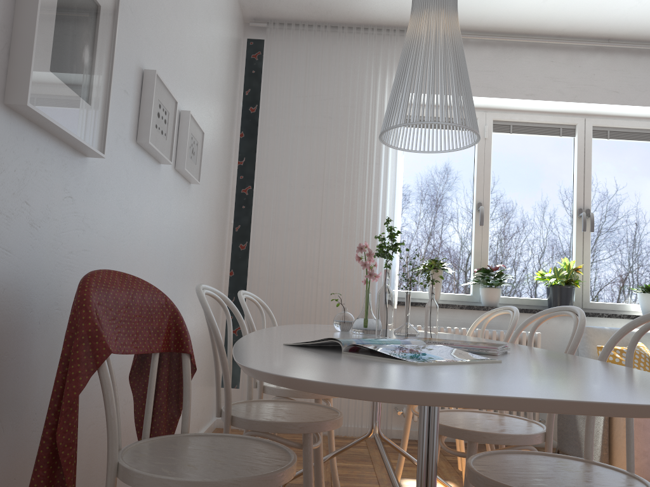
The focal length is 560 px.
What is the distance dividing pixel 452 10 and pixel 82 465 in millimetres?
1742

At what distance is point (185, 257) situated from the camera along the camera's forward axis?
2.81 m

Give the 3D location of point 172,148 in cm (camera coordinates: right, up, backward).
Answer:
(-63, 43, -232)

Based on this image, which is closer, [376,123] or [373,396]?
[373,396]

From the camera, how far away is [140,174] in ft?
6.81

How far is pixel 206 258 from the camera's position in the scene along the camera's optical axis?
3.30 m

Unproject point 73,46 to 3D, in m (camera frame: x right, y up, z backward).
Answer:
(-0.62, 0.51, -1.39)

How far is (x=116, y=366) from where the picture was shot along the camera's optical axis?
1944mm

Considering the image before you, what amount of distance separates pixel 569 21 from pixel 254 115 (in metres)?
2.28

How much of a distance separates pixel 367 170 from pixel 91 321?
9.73 ft

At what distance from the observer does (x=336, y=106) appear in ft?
13.1

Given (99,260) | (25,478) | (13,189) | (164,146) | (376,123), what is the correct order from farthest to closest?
(376,123) > (164,146) > (99,260) > (25,478) > (13,189)

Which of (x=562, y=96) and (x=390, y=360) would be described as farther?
(x=562, y=96)

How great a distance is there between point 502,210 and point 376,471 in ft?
7.26

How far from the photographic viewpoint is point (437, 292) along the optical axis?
3.95m

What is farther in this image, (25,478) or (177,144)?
(177,144)

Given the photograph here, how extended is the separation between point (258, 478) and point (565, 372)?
631 millimetres

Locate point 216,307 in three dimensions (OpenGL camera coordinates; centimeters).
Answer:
(-71, -36, -370)

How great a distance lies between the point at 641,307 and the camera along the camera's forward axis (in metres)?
4.05

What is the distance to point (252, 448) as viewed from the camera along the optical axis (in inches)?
54.0

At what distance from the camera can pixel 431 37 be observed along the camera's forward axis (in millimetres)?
1587

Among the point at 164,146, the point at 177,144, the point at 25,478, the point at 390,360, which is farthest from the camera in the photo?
the point at 177,144

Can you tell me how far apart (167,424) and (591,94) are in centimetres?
383
